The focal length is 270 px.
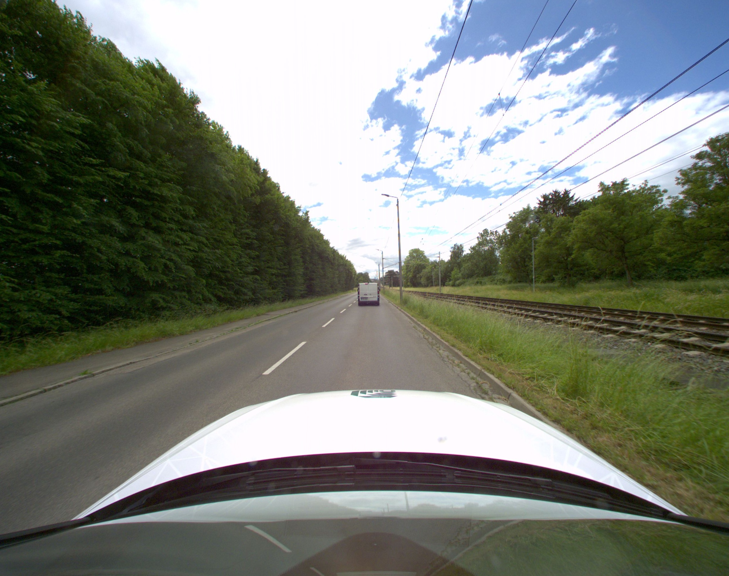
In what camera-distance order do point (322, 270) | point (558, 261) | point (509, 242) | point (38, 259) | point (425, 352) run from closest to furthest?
point (425, 352) < point (38, 259) < point (558, 261) < point (509, 242) < point (322, 270)

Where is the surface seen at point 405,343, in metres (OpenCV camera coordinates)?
(0.95, 1.48, 7.13)

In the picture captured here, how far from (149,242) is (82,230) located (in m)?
2.17

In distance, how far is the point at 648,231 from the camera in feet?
75.6

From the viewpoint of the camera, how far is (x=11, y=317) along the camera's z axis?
689 centimetres

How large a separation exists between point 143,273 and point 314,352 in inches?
354

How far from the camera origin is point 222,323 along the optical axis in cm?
1344

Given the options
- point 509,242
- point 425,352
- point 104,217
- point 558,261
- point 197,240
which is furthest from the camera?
point 509,242

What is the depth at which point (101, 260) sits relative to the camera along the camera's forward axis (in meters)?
9.07

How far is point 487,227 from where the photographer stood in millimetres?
69065

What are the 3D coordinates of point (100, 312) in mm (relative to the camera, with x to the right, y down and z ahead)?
(-9958, 934, 10083)

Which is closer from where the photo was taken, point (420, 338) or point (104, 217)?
point (420, 338)

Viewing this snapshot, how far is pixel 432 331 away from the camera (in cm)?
865

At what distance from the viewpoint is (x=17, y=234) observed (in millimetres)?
7370

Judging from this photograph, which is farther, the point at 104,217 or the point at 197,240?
the point at 197,240

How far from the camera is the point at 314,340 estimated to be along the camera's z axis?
25.6 feet

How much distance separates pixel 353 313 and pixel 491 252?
62.5m

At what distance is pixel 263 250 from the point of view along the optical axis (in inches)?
917

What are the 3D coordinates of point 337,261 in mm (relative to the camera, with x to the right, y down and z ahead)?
(-8883, -6775, 75458)

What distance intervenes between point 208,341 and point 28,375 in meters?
3.65

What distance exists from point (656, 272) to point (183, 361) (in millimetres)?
49426

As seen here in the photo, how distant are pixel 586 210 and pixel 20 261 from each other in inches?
1325

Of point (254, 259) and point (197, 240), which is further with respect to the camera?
point (254, 259)
